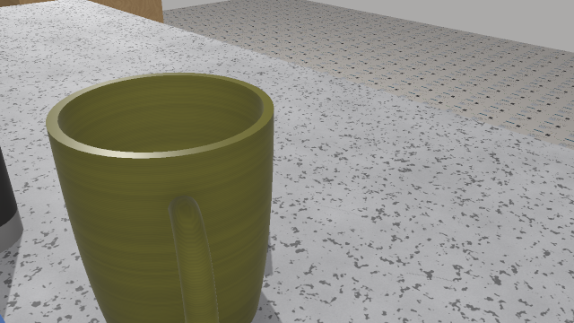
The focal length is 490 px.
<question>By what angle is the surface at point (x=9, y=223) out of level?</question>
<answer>89 degrees</answer>
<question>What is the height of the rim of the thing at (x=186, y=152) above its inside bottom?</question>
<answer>4 inches</answer>
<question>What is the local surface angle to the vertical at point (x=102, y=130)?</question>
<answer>1 degree</answer>
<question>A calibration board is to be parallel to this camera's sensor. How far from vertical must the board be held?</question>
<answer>28 degrees</answer>
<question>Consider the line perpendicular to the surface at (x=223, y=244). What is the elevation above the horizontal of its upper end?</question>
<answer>2 degrees</answer>
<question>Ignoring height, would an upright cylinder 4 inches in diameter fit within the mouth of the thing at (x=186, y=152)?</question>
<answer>nope</answer>
